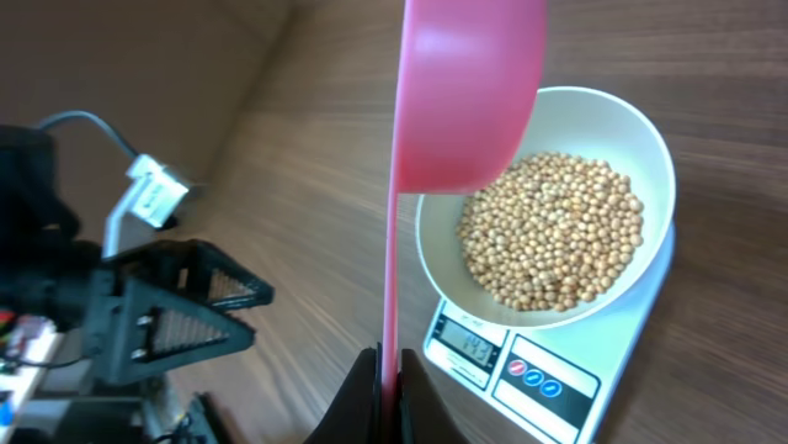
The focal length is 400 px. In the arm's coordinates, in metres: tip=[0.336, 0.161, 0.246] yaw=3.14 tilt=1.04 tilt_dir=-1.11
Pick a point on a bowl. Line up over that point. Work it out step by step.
Bowl: pixel (586, 123)
Where the gripper would land: (608, 400)
Offset right in the image ≈ 0.036 m, ignoring height (the point only appears left of the landing spot because of the viewpoint)
Offset up in the image ≈ 0.174 m
Image right, in the arm's axes = (cos(yaw), sin(yaw)) = (cos(3.14), sin(3.14)) = (-1.000, 0.002)
Image up, in the arm's axes = (-sin(yaw), cos(yaw)) = (-0.002, -1.000)
Move = offset right × image right + offset up × image up = 0.036 × (-1.000, 0.002) + 0.174 × (-0.002, -1.000) = (-0.036, -0.174) m
Target = tip + move = (0.336, 0.161) + (-0.036, -0.174) = (0.300, -0.013) m
Distance to move = √((-0.036)² + (-0.174)²) = 0.178 m
Already lined up (within 0.02 m)? 0.178 ≥ 0.02, so no
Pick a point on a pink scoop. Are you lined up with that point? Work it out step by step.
Pink scoop: pixel (472, 53)
Where the gripper would land: (608, 400)
Offset right in the image ≈ 0.038 m, ignoring height (the point only appears left of the landing spot because of the viewpoint)
Offset up in the image ≈ 0.060 m
Image right, in the arm's axes = (cos(yaw), sin(yaw)) = (cos(3.14), sin(3.14)) = (-1.000, 0.002)
Image up, in the arm's axes = (-sin(yaw), cos(yaw)) = (-0.002, -1.000)
Move = offset right × image right + offset up × image up = 0.038 × (-1.000, 0.002) + 0.060 × (-0.002, -1.000) = (-0.038, -0.060) m
Target = tip + move = (0.336, 0.161) + (-0.038, -0.060) = (0.298, 0.101) m
Distance to move = √((-0.038)² + (-0.060)²) = 0.071 m
Lined up (within 0.02 m)? 0.071 ≥ 0.02, so no
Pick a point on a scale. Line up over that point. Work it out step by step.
Scale: pixel (543, 374)
Where the gripper would land: (608, 400)
Offset right in the image ≈ -0.040 m
Offset up in the image ≈ 0.019 m
Image right, in the arm's axes = (cos(yaw), sin(yaw)) = (cos(3.14), sin(3.14)) = (-1.000, 0.002)
Image up, in the arm's axes = (-sin(yaw), cos(yaw)) = (-0.002, -1.000)
Move = offset right × image right + offset up × image up = -0.040 × (-1.000, 0.002) + 0.019 × (-0.002, -1.000) = (0.040, -0.019) m
Target = tip + move = (0.336, 0.161) + (0.040, -0.019) = (0.376, 0.142) m
Distance to move = √(0.040² + (-0.019)²) = 0.044 m
Already lined up (within 0.02 m)? 0.044 ≥ 0.02, so no
